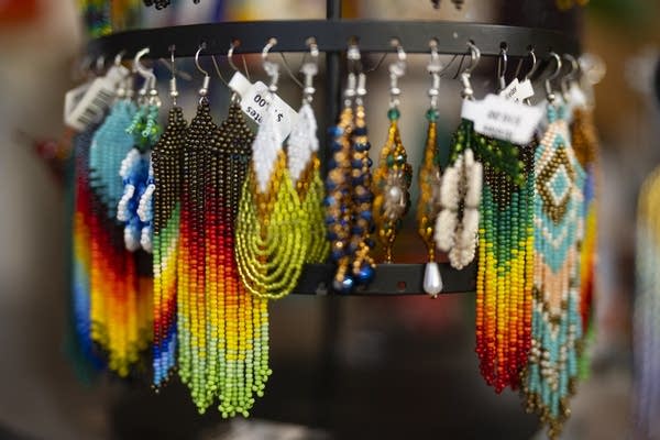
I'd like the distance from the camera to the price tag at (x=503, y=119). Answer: It's about 388 millimetres away.
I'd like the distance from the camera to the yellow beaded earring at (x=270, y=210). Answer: It's about 392 millimetres away.
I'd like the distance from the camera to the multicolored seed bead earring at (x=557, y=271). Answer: It's about 429 millimetres away.
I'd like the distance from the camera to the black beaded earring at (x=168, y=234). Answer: It's about 413 millimetres away.
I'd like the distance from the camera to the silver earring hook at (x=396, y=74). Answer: It's about 391 millimetres away.
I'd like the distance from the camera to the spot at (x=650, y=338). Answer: It's about 514 millimetres away.
